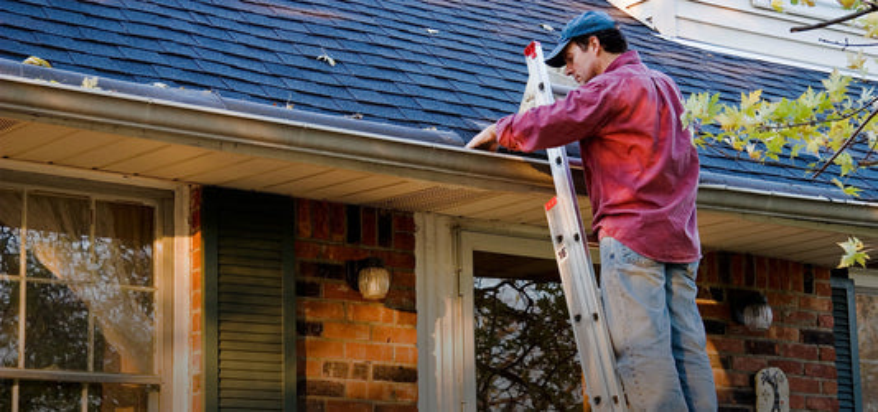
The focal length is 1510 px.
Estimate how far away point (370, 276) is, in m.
6.691
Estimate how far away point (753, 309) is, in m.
7.984
